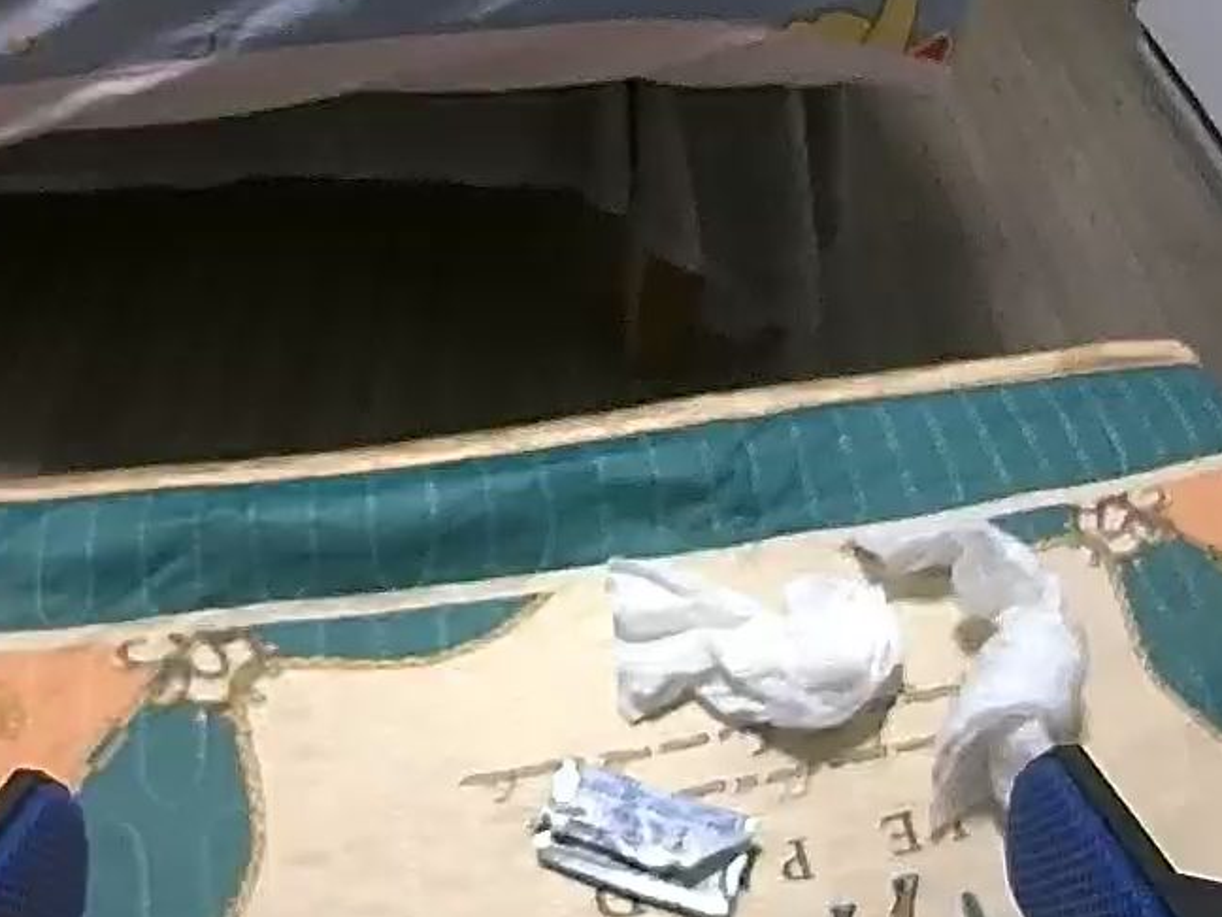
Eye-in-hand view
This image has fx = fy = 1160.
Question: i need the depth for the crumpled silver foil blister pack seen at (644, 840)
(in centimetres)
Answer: 30.6

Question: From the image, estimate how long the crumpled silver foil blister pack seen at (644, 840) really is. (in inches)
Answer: 2.4

